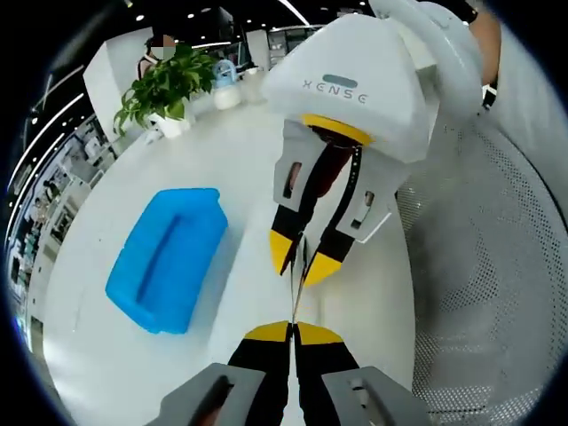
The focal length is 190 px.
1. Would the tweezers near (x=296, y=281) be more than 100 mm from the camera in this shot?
yes
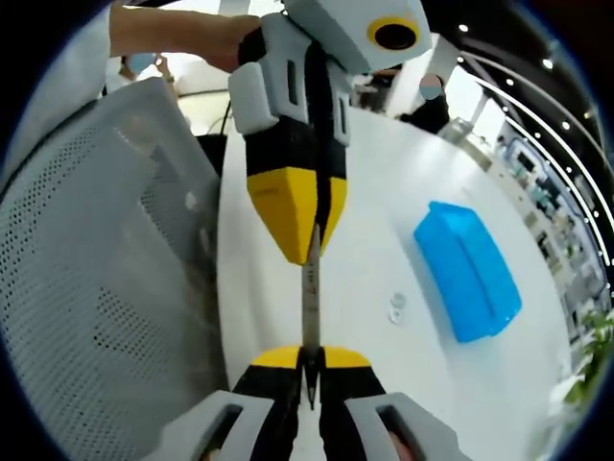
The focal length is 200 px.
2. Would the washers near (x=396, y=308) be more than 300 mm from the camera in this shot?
no
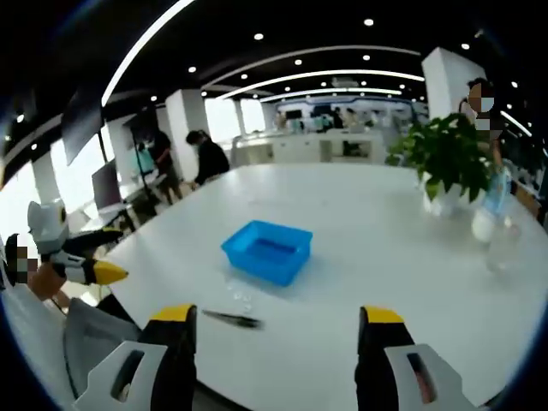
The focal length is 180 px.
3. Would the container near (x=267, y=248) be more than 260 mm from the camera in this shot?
yes
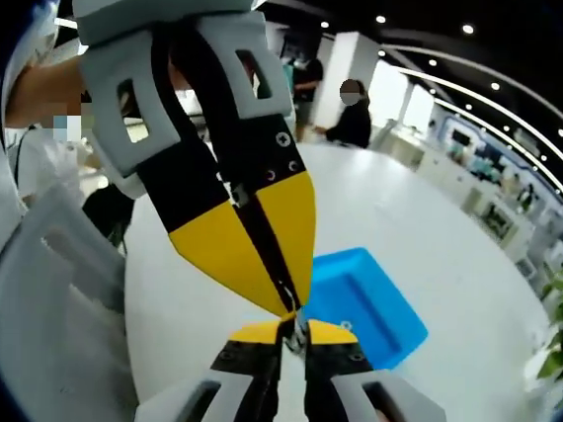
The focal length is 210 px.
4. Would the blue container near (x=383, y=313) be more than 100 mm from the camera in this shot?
yes
